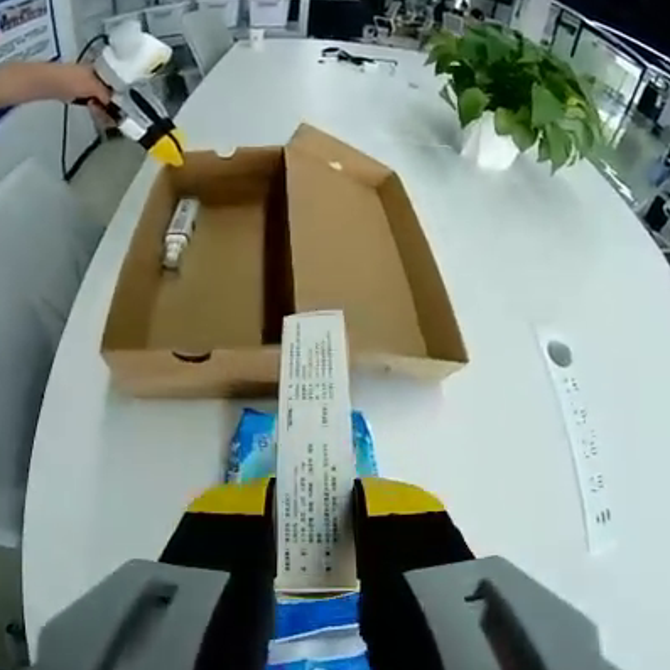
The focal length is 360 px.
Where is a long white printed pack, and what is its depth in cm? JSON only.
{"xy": [314, 432], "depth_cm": 12.6}
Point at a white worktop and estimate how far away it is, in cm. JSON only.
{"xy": [569, 314], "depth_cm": 40.8}
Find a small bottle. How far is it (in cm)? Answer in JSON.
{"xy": [179, 232], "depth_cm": 39.1}
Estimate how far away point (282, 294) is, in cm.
34.7
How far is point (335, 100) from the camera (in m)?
0.745
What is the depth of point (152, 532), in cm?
23.6
